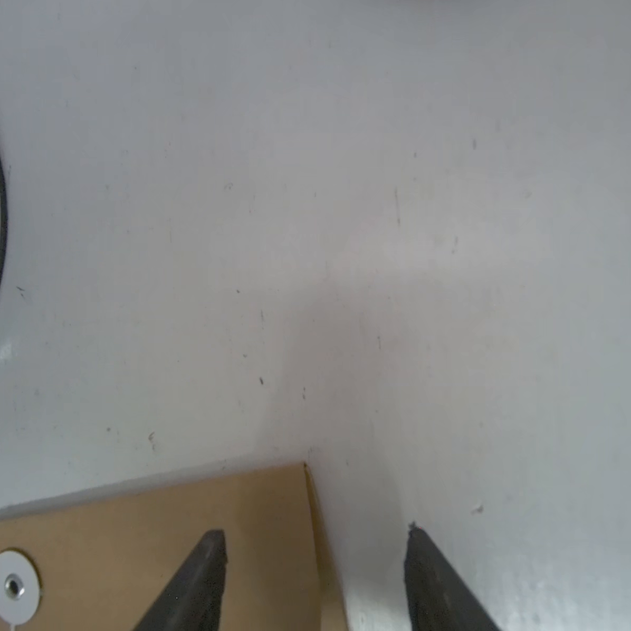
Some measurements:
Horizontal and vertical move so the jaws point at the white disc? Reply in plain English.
To aim the arm at the white disc, jog it 115 millimetres left and 60 millimetres down.
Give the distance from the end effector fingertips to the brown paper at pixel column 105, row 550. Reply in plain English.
From the end effector fingertips to the brown paper at pixel column 105, row 550 it is 83 millimetres.
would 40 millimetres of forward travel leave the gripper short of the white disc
No.
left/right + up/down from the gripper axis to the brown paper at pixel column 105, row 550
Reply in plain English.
In the gripper frame, pointing the fingers straight at the brown paper at pixel column 105, row 550 calls for a shift of 71 millimetres left and 37 millimetres down.
